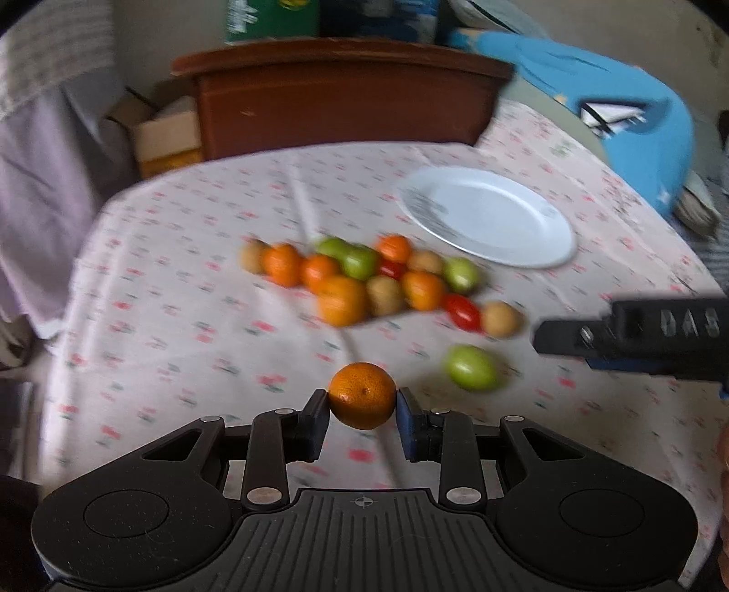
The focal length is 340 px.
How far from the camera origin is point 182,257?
27.7 cm

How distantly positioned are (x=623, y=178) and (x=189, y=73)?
0.54 metres

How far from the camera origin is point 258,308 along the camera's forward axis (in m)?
0.24

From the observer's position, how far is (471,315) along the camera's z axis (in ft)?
0.76

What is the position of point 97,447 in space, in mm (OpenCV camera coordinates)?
(-168, 83, 151)

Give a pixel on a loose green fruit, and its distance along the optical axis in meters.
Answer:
[472,368], 0.193 meters

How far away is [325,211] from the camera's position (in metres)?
0.34

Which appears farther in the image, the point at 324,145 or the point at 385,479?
the point at 324,145

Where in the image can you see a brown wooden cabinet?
[337, 105]

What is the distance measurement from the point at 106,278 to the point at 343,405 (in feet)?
0.89

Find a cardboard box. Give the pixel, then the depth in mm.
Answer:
(164, 137), 449 mm

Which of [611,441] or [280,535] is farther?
[611,441]

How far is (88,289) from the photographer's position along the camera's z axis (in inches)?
9.41

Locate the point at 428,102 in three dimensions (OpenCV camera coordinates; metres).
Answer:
(0.095, -0.320, 0.436)

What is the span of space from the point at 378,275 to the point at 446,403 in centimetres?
10.6

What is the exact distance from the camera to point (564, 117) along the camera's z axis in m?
0.34

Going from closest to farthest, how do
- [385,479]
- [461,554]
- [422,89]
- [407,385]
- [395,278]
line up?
[461,554]
[385,479]
[407,385]
[395,278]
[422,89]

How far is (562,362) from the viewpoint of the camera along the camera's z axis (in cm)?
22.2

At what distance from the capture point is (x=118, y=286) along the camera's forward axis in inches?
9.66

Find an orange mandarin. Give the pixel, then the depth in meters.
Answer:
(362,395), 0.133 meters

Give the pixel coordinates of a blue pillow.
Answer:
(638, 114)

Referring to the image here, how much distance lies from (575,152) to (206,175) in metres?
0.49

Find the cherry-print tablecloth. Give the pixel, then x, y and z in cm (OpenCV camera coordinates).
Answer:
(182, 346), at (-12.7, 2.2, 21.2)
